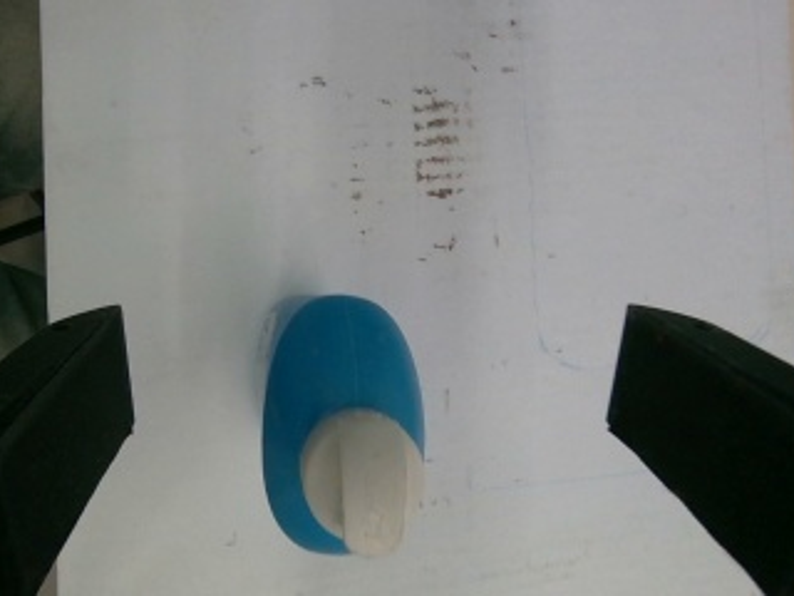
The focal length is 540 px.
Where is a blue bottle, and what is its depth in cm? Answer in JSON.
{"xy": [343, 401], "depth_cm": 15.5}
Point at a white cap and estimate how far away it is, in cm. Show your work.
Position in the image: (361, 458)
Opposite edges: (315, 429), (406, 520)
Size in the image = sqrt((406 - 315)^2 + (520 - 429)^2) = 129 px
Physical size: about 3.3 cm
Depth = focal length * physical size / size in the image = 540 * 3.3 / 129 = 13.8 cm
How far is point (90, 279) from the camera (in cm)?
31.6
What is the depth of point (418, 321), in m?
0.342
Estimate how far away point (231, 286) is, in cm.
32.7
